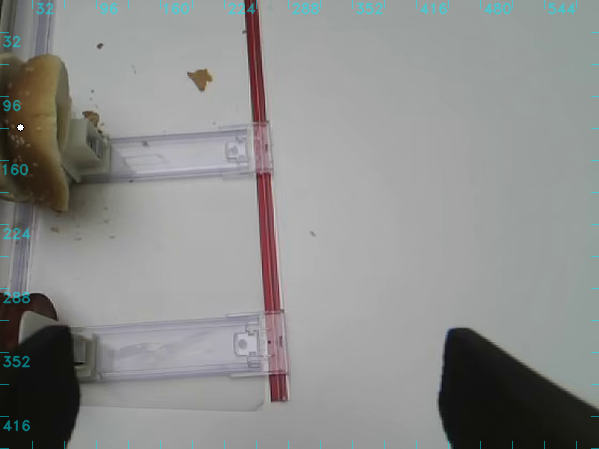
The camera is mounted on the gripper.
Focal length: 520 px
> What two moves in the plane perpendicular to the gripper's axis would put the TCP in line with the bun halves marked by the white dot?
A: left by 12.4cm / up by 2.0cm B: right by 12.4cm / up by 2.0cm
A
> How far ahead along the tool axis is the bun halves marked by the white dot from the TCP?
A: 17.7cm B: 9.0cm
A
